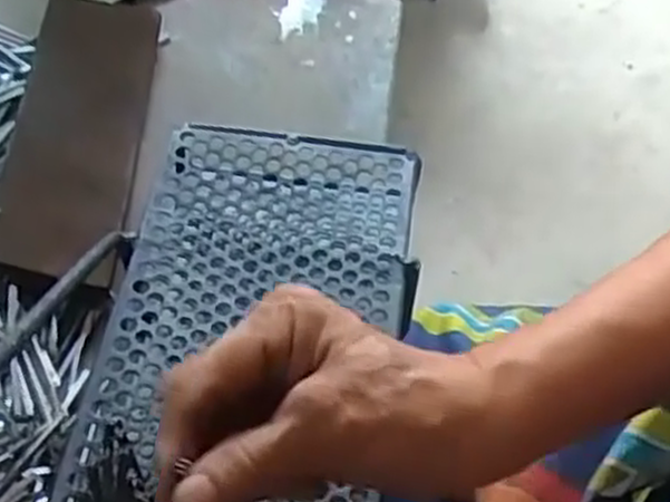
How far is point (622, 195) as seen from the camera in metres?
1.318

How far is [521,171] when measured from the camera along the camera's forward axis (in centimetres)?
132.7

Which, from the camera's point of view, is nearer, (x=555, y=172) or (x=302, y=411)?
(x=302, y=411)

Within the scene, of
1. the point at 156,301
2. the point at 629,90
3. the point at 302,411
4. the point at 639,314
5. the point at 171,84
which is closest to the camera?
the point at 302,411

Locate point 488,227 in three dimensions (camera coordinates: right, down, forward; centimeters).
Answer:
(22.3, -3.5, 128.9)

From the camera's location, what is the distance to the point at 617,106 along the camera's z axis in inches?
56.36

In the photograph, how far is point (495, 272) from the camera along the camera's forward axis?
1.259 meters

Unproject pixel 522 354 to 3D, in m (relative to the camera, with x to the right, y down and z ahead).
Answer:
(0.067, 0.037, 0.319)

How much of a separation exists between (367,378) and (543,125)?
45.65 inches

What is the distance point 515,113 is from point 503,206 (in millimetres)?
187

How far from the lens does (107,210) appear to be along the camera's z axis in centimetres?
57.0

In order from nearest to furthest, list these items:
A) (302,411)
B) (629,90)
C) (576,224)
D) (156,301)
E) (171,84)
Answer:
(302,411) < (156,301) < (171,84) < (576,224) < (629,90)

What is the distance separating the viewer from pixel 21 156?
573 millimetres

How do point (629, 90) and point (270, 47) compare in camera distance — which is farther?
point (629, 90)

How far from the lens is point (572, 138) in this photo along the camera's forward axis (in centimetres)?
137.9

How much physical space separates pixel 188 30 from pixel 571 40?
1002 millimetres

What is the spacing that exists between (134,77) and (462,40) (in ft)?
3.139

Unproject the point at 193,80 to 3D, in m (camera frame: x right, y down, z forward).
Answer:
(-0.109, -0.131, 0.680)

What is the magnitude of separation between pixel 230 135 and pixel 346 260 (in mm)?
109

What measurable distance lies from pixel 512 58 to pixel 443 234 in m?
0.393

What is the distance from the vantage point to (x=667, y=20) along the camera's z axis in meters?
1.562

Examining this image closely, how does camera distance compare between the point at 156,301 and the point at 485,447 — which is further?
the point at 156,301

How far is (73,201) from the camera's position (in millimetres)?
566
